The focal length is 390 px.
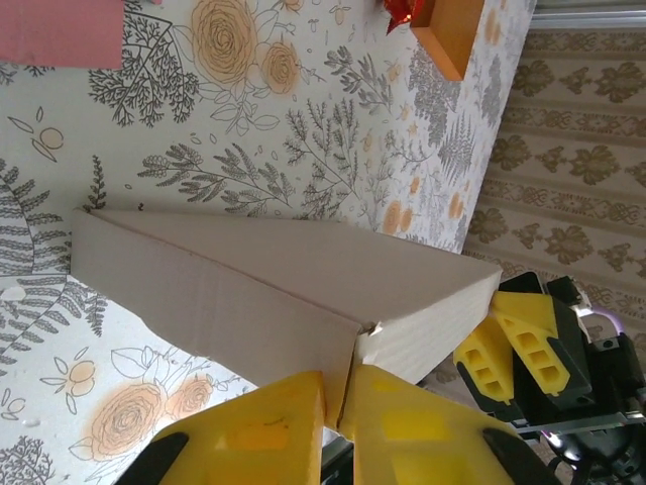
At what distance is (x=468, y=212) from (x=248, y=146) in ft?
1.784

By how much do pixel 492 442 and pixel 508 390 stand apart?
0.218m

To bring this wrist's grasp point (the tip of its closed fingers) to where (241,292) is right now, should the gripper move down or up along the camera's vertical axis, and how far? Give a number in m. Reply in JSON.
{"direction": "up", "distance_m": 0.021}

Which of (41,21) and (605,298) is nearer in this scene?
(41,21)

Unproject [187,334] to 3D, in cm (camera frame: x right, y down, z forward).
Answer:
(-4.5, 2.9, 12.6)

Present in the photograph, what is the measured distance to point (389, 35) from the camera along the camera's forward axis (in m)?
0.307

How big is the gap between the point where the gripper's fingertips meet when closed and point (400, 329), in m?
0.024

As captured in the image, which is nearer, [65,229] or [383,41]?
[65,229]

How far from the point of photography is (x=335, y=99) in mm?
271

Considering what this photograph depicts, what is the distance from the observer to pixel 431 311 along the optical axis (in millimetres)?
126

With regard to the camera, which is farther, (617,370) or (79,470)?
(617,370)

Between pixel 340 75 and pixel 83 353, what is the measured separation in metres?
0.224

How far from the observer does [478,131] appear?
595 mm

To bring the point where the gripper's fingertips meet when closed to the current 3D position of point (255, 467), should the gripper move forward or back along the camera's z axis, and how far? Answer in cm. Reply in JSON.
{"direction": "back", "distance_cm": 3.7}

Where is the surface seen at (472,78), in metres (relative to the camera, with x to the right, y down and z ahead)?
(0.189, -0.212, 0.504)

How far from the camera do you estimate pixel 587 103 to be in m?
0.673

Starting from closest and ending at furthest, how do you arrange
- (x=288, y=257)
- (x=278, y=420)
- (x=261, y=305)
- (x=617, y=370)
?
(x=278, y=420), (x=261, y=305), (x=288, y=257), (x=617, y=370)

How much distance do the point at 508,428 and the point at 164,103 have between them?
0.565ft

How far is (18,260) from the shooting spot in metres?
0.140

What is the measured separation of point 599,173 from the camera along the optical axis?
2.146ft

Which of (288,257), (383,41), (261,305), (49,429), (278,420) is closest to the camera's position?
(278,420)

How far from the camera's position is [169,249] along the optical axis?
12.4 cm

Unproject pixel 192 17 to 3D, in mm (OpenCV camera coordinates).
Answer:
(-58, -98, 169)

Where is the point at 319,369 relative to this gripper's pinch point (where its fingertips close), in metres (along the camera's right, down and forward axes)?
(-0.004, -0.003, 0.003)

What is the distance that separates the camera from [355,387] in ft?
0.274

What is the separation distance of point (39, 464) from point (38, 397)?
0.108ft

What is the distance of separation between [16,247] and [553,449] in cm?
32.7
